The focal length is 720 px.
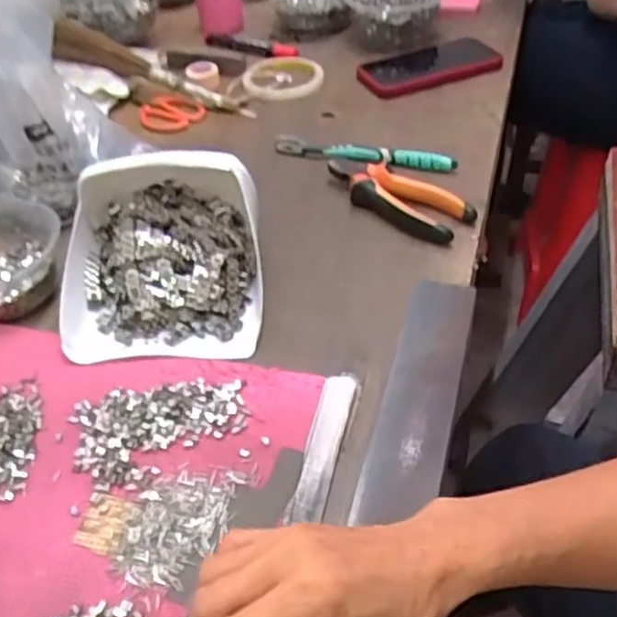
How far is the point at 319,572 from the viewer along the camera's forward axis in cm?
30.7

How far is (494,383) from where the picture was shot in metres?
1.05

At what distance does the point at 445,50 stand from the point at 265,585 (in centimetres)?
75.9

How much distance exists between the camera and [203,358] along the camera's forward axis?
530 millimetres

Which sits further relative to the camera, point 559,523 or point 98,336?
point 98,336

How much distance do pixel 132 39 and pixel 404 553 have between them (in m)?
0.82

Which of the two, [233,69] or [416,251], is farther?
[233,69]

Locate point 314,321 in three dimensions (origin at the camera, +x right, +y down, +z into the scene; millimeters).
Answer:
(5, 10, 556)

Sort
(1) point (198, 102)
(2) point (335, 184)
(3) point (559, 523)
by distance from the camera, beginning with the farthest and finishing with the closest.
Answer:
(1) point (198, 102) → (2) point (335, 184) → (3) point (559, 523)

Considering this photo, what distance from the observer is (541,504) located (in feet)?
1.20

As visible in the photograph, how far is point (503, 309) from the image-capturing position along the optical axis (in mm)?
1577

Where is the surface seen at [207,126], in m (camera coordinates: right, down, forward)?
(-0.113, -0.205, 0.809)

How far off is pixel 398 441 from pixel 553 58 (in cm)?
93.5

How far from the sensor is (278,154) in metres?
0.74

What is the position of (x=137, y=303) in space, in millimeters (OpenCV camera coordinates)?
(-131, -4, 549)

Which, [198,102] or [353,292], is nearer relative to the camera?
[353,292]

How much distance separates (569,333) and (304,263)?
0.51 m

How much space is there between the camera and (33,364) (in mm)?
528

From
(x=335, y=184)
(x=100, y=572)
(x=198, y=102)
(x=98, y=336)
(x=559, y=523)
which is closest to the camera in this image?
(x=559, y=523)

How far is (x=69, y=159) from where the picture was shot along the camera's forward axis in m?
0.70

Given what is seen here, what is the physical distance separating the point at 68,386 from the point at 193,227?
0.16 metres

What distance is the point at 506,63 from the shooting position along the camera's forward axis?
861mm

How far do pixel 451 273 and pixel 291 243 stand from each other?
0.14 meters
